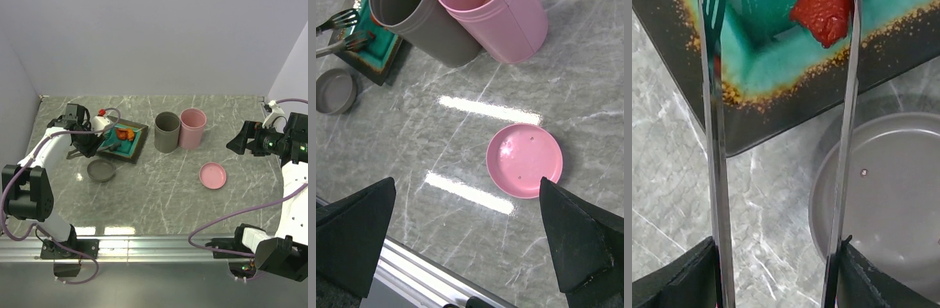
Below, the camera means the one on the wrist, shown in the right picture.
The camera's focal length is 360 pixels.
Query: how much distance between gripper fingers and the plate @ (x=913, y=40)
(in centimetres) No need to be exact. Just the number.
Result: 12
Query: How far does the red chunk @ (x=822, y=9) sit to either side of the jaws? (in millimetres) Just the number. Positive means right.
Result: +19
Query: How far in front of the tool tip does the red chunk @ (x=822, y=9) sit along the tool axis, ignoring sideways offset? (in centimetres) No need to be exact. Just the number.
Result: 10
